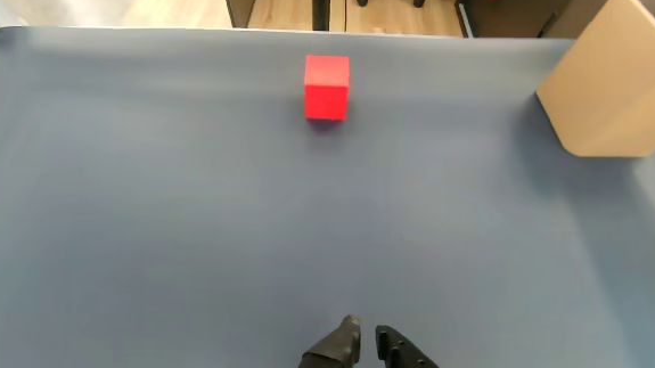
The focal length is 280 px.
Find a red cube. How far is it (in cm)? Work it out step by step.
Location: (327, 71)
Edge pixels: (304, 86), (347, 88)
Size in the image = sqrt((347 - 304)^2 + (88 - 86)^2) = 43 px
True size ≈ 3.3 cm
Distance from the camera = focal length * true size / size in the image = 280 * 3.3 / 43 = 21.5 cm
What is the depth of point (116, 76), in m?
0.25
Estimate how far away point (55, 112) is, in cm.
23.6
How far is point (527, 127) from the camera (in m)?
0.25
